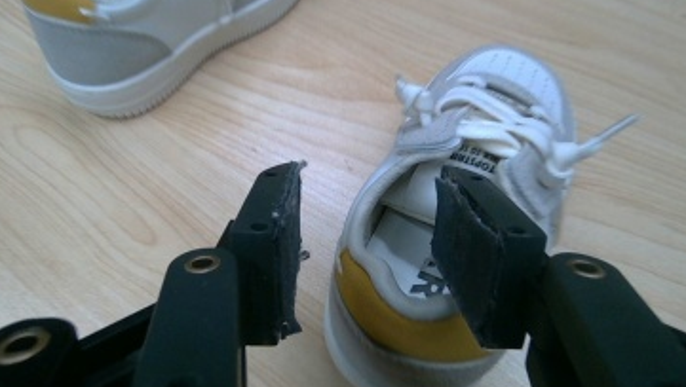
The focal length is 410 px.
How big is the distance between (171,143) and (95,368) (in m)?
0.156

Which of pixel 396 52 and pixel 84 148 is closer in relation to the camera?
pixel 84 148

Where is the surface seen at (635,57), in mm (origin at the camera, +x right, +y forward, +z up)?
(167, 235, 78)

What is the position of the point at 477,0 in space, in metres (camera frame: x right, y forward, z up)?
(0.085, 0.258, 0.121)

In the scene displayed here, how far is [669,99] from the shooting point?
22.1 cm

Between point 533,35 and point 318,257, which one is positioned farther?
point 533,35

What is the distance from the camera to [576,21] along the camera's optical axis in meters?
0.250

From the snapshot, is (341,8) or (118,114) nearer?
(118,114)

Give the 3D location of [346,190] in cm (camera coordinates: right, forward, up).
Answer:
(0.2, 19.0, 0.1)

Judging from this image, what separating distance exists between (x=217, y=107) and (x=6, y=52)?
0.133 meters

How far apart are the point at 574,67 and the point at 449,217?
0.612ft

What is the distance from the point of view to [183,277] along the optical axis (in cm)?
6.7

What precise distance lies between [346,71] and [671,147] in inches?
6.63

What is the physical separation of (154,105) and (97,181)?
1.88 inches

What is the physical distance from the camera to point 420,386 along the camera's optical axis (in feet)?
0.354

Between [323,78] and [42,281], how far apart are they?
16.0 cm

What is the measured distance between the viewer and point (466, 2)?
0.840 ft

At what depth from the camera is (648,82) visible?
0.227 m

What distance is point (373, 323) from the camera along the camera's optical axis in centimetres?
10.4

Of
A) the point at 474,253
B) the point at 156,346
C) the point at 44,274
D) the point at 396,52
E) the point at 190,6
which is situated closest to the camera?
the point at 156,346

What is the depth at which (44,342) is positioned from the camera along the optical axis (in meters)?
0.056

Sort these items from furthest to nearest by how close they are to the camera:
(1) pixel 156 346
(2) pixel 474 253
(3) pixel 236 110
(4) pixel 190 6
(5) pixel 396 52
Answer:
1. (5) pixel 396 52
2. (3) pixel 236 110
3. (4) pixel 190 6
4. (2) pixel 474 253
5. (1) pixel 156 346

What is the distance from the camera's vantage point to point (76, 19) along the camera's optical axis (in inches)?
6.32
